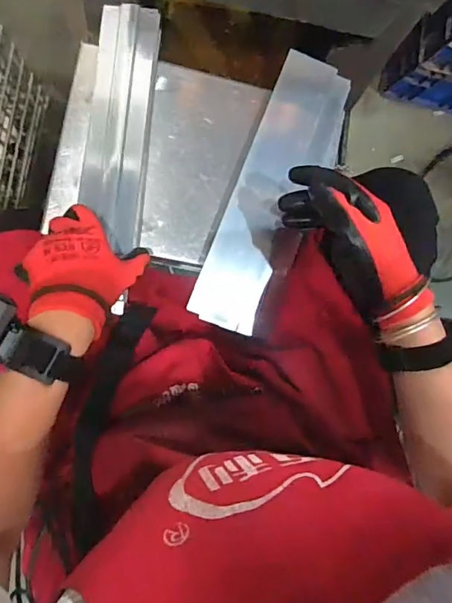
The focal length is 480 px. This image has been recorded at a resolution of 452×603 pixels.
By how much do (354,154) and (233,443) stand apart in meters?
0.97

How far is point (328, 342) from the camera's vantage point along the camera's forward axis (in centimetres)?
48.9

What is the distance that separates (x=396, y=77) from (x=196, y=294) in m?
0.85

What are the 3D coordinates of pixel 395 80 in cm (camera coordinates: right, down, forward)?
(39.4, -51.5, 108.4)

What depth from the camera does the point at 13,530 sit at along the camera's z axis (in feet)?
1.17

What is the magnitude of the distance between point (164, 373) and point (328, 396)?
0.17 m

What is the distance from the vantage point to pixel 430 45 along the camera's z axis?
3.133ft

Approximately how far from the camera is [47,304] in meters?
0.40

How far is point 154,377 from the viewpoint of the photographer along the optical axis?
1.661 feet

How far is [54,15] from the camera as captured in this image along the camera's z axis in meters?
1.02

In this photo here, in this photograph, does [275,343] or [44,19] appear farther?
[44,19]

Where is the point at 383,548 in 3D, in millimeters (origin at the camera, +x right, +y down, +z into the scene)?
(87, 135, 272)

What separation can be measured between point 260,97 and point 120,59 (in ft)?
0.55

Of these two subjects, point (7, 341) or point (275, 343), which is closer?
point (7, 341)

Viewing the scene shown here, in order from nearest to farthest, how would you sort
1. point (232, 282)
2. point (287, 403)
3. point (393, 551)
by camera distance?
point (393, 551) < point (287, 403) < point (232, 282)

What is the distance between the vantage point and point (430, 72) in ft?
3.29

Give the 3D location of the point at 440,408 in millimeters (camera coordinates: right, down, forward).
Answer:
(181, 89, 410)

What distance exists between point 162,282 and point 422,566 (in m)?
0.46

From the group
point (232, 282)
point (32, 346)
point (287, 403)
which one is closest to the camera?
point (32, 346)

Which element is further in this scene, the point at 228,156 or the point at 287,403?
the point at 228,156

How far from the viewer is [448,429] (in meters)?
0.41

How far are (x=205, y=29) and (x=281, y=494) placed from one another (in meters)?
1.01

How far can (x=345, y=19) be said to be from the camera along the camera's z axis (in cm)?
55.9
